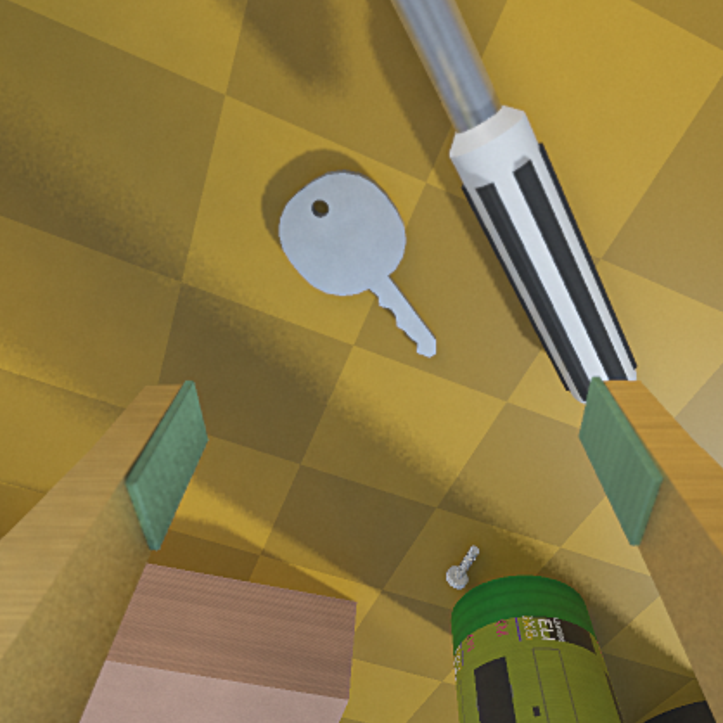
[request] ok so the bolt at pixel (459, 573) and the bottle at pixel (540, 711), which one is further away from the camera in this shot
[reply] bolt
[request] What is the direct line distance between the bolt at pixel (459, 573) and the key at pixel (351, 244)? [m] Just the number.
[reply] 0.118
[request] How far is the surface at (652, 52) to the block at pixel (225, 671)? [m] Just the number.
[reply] 0.196
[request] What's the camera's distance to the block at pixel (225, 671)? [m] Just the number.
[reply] 0.166
